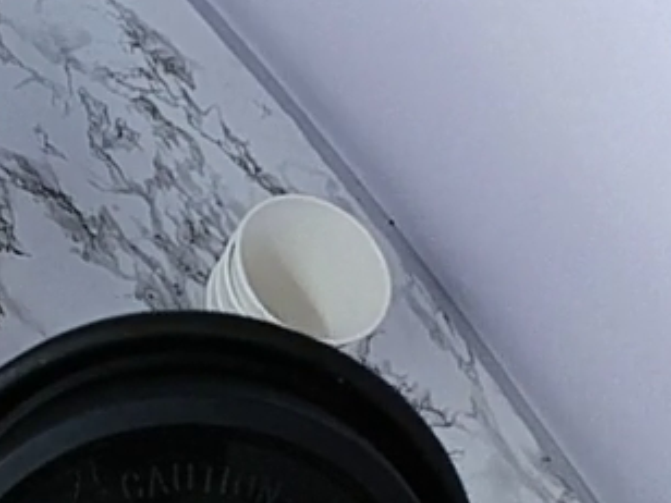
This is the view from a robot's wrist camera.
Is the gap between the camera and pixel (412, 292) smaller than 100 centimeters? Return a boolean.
True
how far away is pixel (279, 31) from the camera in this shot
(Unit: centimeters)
66.6 centimeters
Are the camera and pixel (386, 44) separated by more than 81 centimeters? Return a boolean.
False
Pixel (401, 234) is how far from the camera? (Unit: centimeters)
66.0 centimeters
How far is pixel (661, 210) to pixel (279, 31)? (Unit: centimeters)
36.8 centimeters
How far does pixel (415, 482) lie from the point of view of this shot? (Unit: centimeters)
10.7 centimeters
